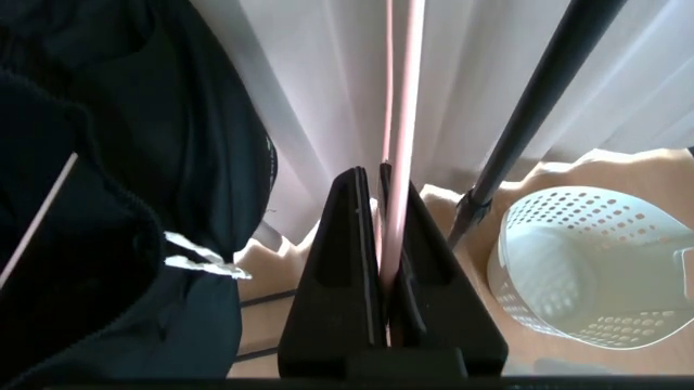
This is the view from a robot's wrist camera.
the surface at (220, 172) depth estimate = 38.1 cm
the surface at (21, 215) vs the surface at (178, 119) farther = the surface at (178, 119)
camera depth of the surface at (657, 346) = 102.2 cm
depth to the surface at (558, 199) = 97.8 cm
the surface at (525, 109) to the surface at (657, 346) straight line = 120.9 cm
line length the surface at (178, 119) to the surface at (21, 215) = 13.8 cm
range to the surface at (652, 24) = 59.5 cm
